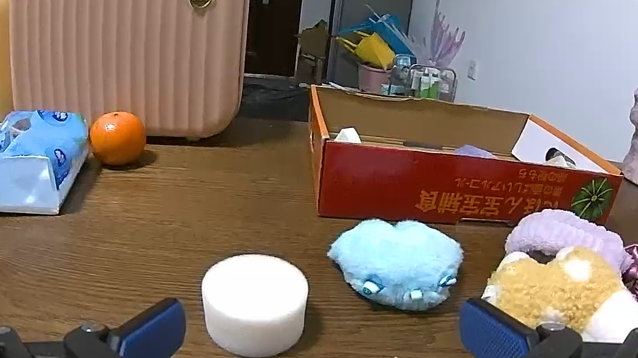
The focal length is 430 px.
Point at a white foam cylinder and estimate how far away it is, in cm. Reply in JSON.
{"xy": [254, 296], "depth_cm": 22.3}
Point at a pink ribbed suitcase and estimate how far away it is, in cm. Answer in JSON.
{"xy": [139, 28], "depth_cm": 42.2}
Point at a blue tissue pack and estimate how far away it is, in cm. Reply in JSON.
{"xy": [26, 168], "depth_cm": 29.5}
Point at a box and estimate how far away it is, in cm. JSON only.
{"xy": [404, 171], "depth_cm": 35.6}
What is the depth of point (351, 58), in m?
2.849
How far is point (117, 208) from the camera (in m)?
0.344
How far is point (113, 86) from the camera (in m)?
0.447
